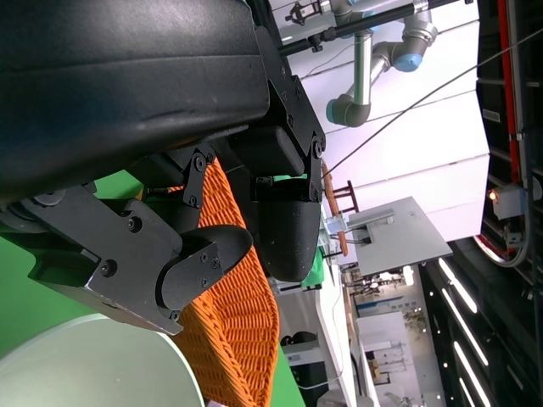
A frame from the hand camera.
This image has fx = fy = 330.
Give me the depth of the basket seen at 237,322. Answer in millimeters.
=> 486 millimeters
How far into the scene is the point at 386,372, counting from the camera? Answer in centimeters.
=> 543.2 centimeters
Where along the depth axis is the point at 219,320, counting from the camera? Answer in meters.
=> 0.476 meters
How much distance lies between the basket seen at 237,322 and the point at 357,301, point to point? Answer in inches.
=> 213.9 inches
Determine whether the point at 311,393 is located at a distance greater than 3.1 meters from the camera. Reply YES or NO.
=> NO
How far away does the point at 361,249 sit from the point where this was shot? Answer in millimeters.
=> 1463 millimeters
